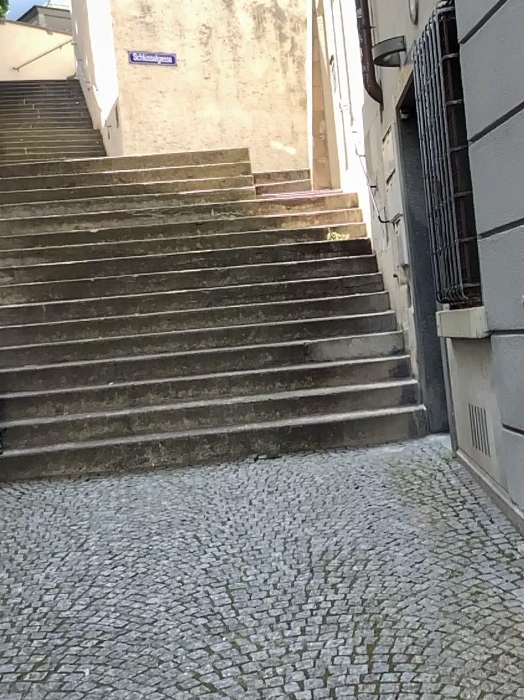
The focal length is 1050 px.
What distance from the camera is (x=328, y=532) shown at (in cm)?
459

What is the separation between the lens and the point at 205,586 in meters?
4.01

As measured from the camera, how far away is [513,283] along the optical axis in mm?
3912

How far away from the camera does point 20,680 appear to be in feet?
10.8

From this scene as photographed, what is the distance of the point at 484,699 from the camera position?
2765 mm

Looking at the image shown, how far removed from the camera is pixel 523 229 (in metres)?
3.77

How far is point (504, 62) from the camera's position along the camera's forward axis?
12.5 ft

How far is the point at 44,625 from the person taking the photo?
375 cm
